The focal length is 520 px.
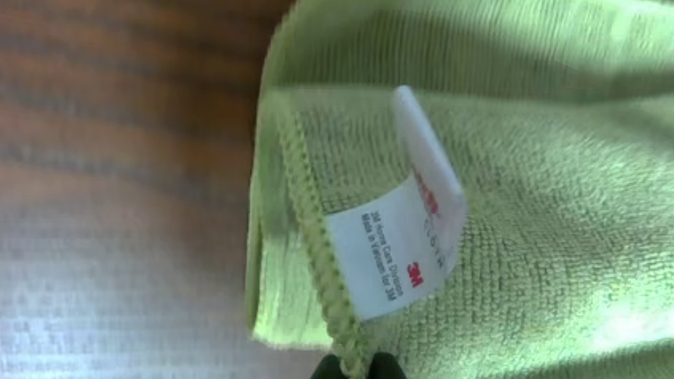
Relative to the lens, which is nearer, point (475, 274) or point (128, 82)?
point (475, 274)

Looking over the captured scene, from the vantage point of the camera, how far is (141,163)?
143 mm

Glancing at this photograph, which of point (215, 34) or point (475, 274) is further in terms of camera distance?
point (215, 34)

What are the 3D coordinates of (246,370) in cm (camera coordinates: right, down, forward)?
(-2.8, 5.5, 15.8)

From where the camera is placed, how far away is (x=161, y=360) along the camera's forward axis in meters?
0.151

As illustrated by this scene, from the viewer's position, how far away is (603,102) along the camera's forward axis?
177mm

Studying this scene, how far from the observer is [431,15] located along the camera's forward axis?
0.519ft

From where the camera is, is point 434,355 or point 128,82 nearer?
point 434,355

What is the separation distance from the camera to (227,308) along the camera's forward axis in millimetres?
154

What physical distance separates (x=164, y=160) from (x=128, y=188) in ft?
0.041

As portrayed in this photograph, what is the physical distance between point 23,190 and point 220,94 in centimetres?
5.7

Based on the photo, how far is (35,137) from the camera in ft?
0.443

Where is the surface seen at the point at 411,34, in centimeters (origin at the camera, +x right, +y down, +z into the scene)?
(2.3, -4.8, 15.8)

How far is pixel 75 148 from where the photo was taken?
13.8 centimetres

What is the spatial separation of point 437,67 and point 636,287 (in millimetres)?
85

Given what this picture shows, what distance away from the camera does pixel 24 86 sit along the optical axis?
0.133 metres

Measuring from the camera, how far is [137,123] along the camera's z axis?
0.463 ft

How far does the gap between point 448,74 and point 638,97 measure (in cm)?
7.6

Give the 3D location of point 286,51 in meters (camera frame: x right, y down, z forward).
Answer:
(-0.014, -0.039, 0.147)

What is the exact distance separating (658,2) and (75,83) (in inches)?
7.50

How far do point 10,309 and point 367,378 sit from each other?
0.108m
